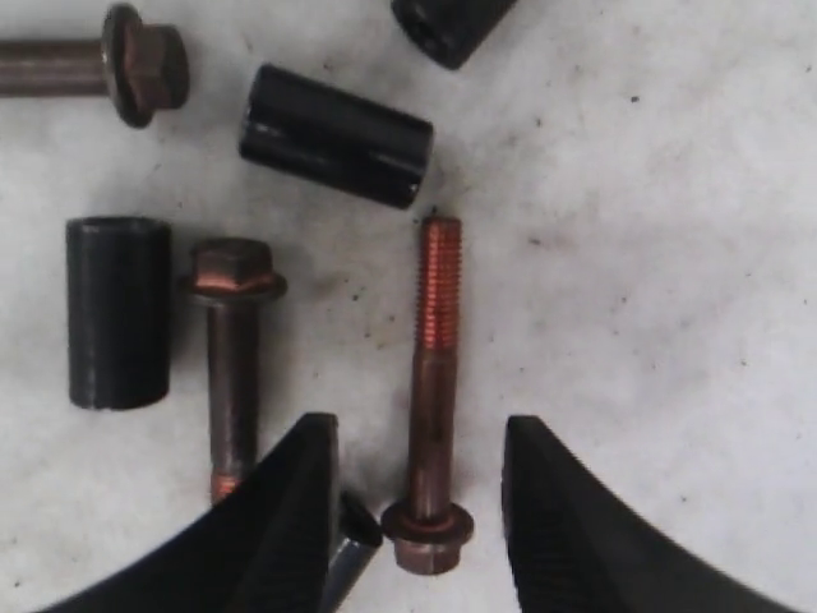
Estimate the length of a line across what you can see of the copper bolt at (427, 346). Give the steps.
Real size ≈ 7.6 cm
Edges: (427, 217), (427, 575)
Apparent size = 575 − 217 = 358 px
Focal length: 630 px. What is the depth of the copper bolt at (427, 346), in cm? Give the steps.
Distance from the camera = focal length × real size ÷ apparent size = 630 × 7.6 ÷ 358 = 13.4 cm
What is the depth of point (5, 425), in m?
0.131
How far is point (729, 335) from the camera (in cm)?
15.1
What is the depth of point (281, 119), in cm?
11.2
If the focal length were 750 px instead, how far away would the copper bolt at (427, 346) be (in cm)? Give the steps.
Distance from the camera = focal length × real size ÷ apparent size = 750 × 7.6 ÷ 358 = 15.9 cm
